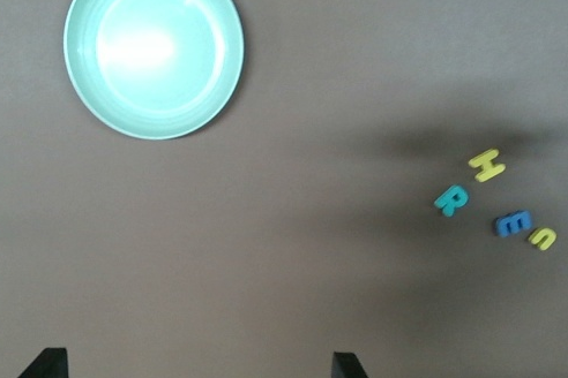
Pointing the fingers straight at the mint green plate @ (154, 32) calls for a shift of 7.5 cm to the left and 22.8 cm up.
Only counting the approach direction, the mint green plate is forward of the fingertip plane by 36.5 cm.
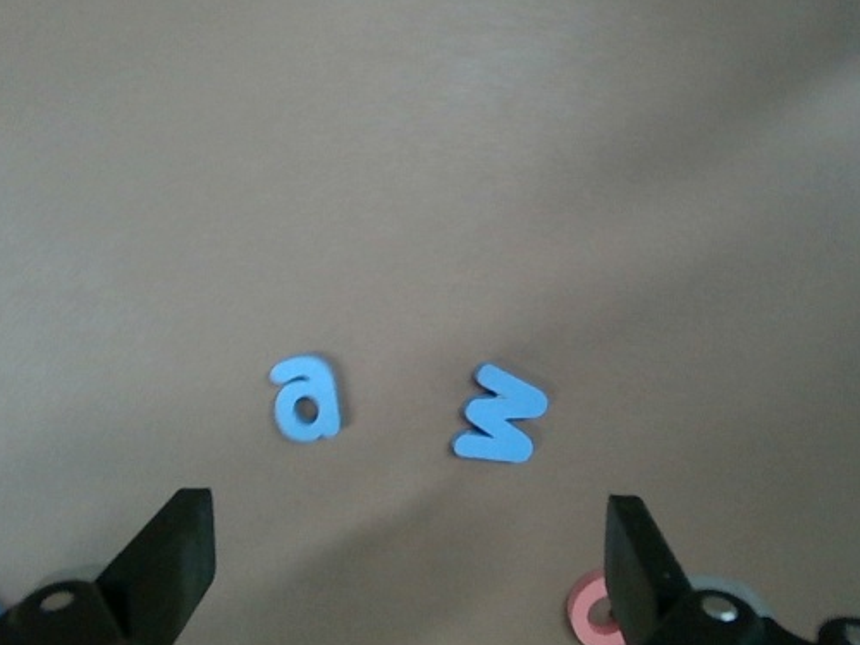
Pointing the fingers straight at the blue zigzag letter @ (518, 401) calls for a shift of 3.7 cm to the right and 0.2 cm up.
Only counting the approach direction, the blue zigzag letter @ (518, 401) is forward of the fingertip plane by 10.5 cm.
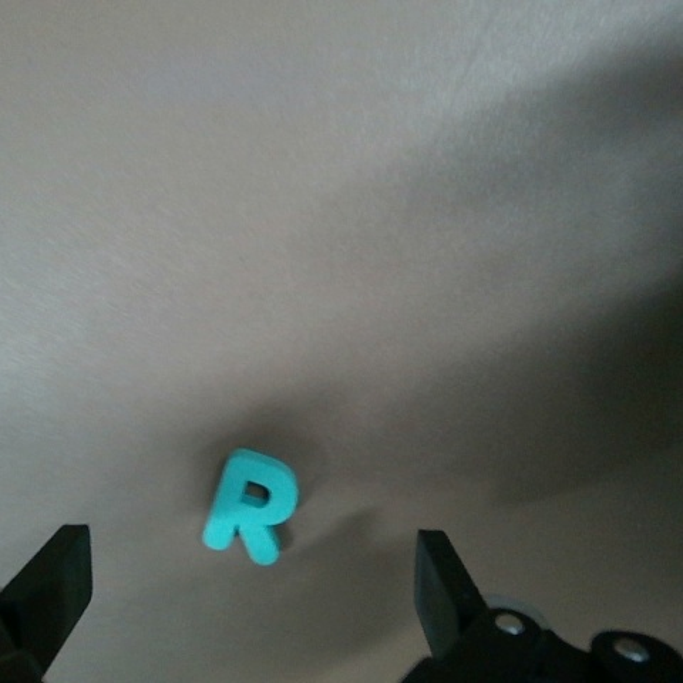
Pointing the fingers straight at the teal letter calls for a shift of 0.5 cm to the left and 0.7 cm up.
Only counting the approach direction, the teal letter is forward of the fingertip plane by 1.5 cm.
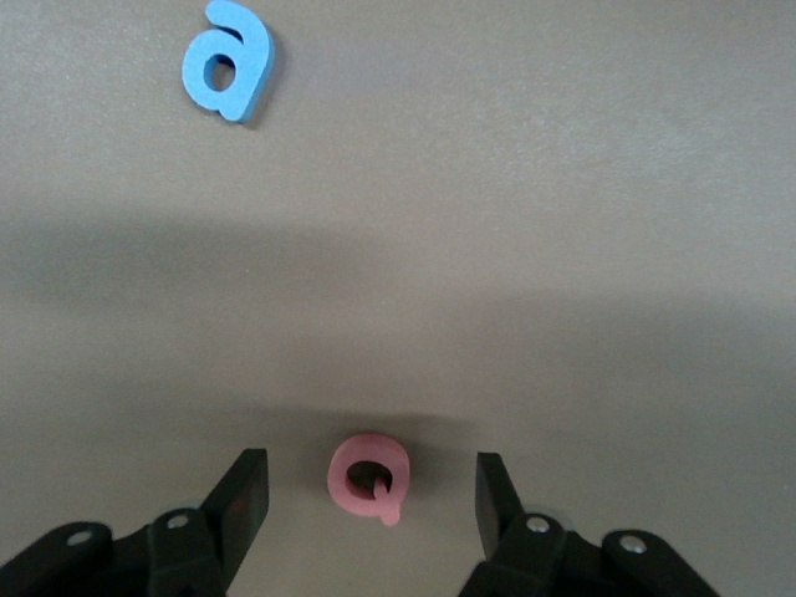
Pointing the fingers straight at the blue letter calls for a shift of 4.0 cm to the left and 14.6 cm up.
